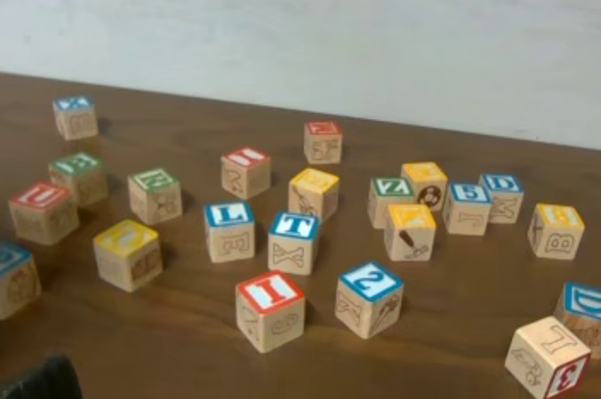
Wider than 0.02 meters? I mean the cube @ column 550, row 353. Yes.
